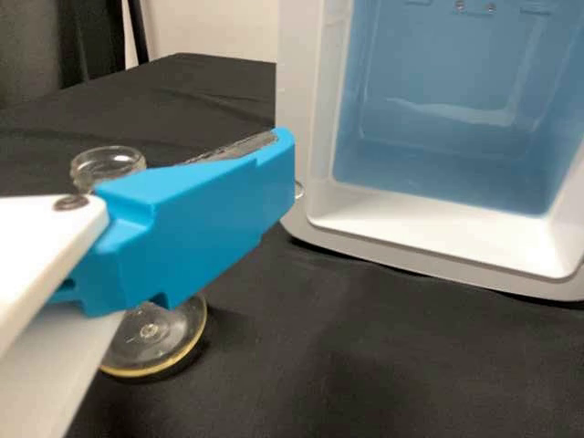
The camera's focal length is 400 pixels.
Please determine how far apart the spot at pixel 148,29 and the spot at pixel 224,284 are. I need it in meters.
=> approx 1.019 m
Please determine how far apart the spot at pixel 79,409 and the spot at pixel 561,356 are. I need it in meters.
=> approx 0.313 m
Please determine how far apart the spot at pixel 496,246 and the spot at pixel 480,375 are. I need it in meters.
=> approx 0.115 m
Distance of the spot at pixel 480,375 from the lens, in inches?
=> The spot at pixel 480,375 sits about 10.3 in away.
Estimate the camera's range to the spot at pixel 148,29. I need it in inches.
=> Its depth is about 43.4 in.
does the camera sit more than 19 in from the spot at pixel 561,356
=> no
